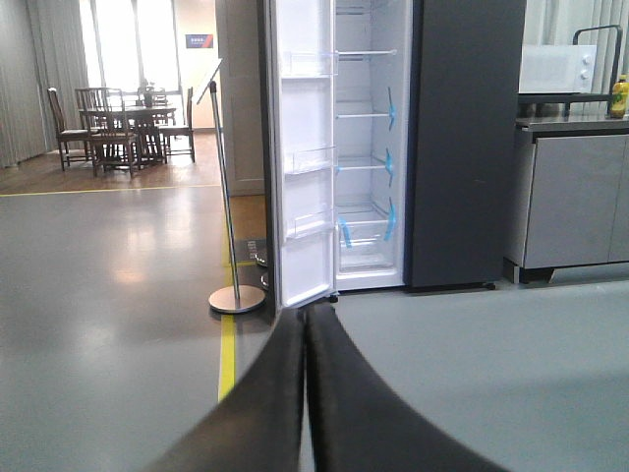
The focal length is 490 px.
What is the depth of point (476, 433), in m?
1.432
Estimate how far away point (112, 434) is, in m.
1.475
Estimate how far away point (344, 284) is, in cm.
237.0
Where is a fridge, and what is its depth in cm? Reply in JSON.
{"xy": [462, 147], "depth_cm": 219.9}
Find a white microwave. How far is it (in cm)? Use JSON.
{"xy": [552, 69], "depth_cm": 245.4}
